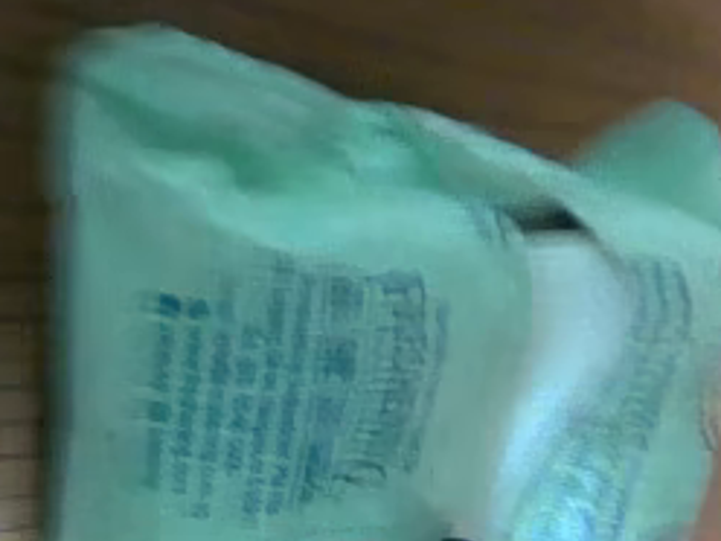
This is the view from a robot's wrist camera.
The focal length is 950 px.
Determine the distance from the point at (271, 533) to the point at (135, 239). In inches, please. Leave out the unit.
1.4

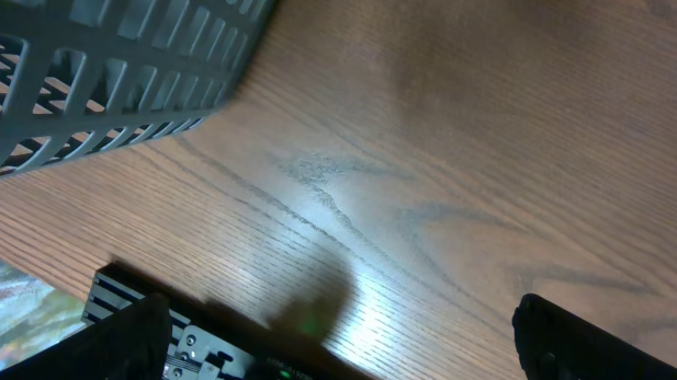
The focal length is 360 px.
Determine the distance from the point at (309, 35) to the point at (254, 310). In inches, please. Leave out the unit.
10.1

